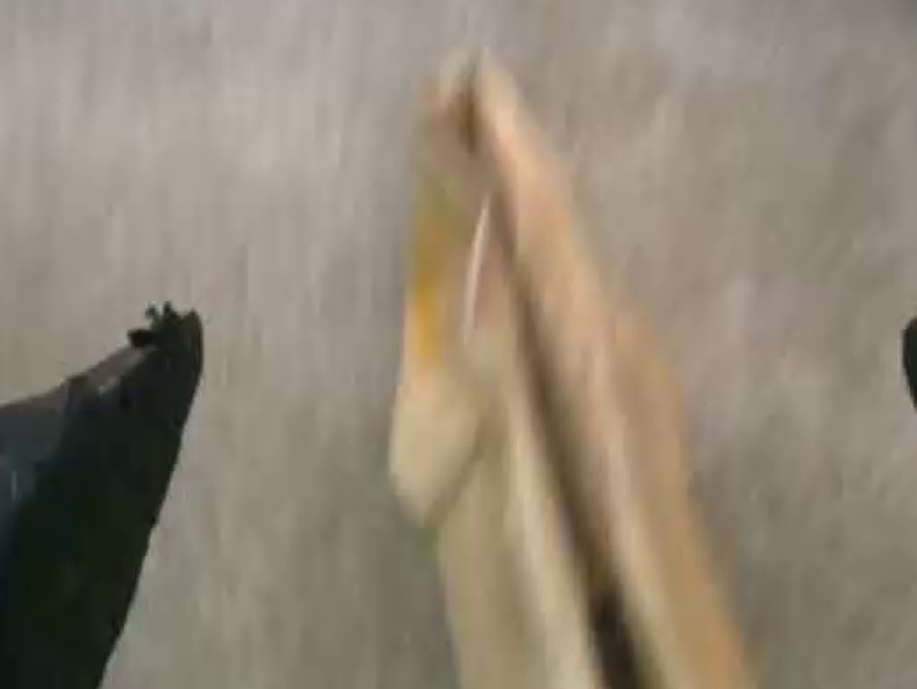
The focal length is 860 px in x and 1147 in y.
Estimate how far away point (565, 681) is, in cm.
16.4
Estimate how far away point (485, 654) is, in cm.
19.5
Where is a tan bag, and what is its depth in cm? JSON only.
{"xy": [574, 557], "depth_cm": 17.7}
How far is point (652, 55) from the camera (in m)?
0.28
